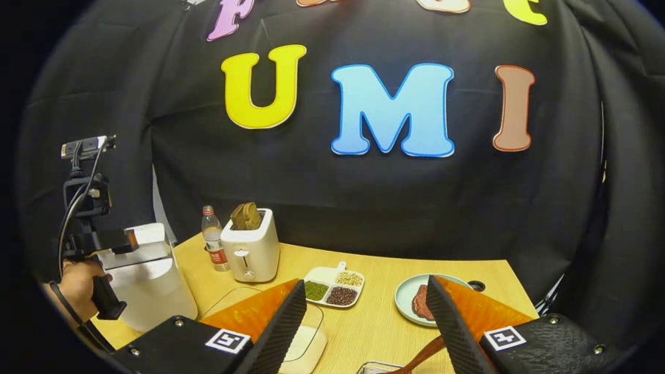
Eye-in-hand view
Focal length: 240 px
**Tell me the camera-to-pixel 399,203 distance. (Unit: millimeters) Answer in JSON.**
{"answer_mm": 669}

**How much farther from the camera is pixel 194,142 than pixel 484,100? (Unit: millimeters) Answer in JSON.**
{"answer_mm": 229}

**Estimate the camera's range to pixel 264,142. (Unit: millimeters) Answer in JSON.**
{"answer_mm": 737}

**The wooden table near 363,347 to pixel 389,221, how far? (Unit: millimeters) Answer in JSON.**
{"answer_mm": 426}

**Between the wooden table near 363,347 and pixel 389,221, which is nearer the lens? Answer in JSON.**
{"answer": "wooden table near 363,347"}

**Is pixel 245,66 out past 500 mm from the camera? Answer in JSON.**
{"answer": true}

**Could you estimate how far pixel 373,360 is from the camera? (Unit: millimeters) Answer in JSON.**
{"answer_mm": 319}

